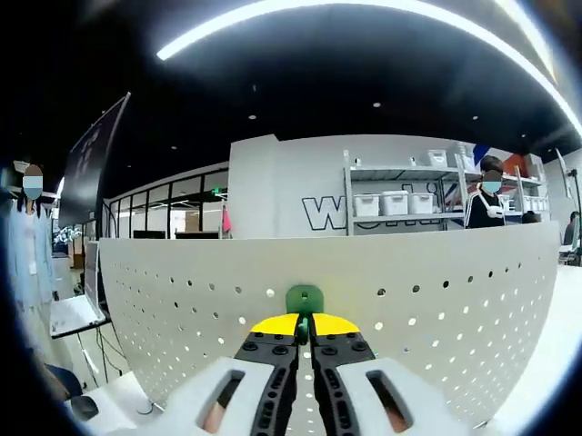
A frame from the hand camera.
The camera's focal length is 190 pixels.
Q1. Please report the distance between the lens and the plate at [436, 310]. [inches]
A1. roughly 4.1 in

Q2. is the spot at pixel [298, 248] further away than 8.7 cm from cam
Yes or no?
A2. yes

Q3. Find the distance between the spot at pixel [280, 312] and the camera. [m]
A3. roughly 0.125 m

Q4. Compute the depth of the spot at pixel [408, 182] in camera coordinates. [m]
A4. roughly 2.401 m

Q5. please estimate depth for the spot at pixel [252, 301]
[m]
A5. roughly 0.129 m

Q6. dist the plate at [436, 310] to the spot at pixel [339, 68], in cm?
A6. roughly 220.4 cm

